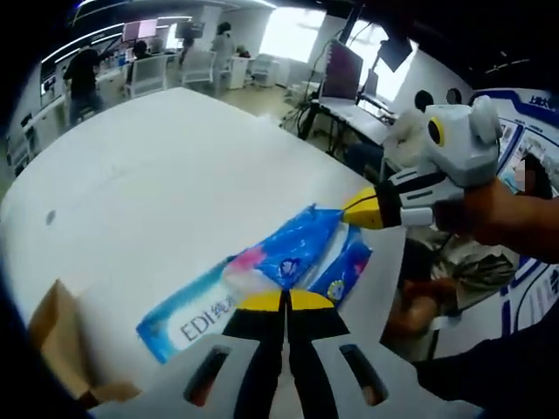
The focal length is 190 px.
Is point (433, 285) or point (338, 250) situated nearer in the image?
point (338, 250)

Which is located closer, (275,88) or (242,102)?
(242,102)

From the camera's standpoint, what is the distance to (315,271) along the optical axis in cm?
13.4

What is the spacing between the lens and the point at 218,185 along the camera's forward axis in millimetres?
327

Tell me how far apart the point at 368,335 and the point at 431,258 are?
2.256ft

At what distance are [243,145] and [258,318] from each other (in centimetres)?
43.0

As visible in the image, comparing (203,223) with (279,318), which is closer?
(279,318)

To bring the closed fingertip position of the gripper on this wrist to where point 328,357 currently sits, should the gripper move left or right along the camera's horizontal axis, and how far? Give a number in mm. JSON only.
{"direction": "right", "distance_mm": 17}

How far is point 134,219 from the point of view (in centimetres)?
22.6

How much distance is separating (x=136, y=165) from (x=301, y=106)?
219.7 cm

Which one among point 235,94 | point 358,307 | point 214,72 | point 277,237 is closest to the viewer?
point 277,237

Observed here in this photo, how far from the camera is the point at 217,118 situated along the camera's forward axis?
512 millimetres

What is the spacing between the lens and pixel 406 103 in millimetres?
2931

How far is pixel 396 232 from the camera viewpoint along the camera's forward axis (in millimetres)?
378

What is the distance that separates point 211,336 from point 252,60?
4584mm

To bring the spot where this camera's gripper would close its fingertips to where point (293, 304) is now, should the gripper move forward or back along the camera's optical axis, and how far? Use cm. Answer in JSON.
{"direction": "back", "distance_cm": 3.7}

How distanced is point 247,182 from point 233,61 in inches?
148.78

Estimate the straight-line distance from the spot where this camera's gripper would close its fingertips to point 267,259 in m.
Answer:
0.018

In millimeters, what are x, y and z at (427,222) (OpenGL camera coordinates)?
(122, -12, -125)

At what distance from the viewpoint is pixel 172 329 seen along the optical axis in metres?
0.129

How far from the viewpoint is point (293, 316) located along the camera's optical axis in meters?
0.076

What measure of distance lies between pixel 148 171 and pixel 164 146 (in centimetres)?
10.0

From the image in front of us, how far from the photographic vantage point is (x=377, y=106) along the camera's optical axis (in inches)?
44.70

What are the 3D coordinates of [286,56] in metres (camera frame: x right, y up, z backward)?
(-0.011, 3.746, -3.419)

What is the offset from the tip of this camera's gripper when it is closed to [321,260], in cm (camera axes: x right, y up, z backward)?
(3.1, 0.8, -1.7)

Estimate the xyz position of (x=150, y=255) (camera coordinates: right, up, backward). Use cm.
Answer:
(-19.2, -6.7, -20.3)

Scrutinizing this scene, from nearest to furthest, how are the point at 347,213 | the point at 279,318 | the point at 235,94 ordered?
the point at 279,318 → the point at 347,213 → the point at 235,94
